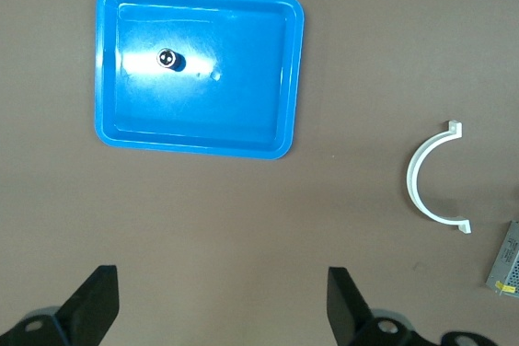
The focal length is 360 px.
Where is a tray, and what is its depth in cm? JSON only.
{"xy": [288, 75], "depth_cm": 58.5}
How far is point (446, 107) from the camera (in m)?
0.603
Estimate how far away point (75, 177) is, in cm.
63.8
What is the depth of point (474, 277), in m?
0.651
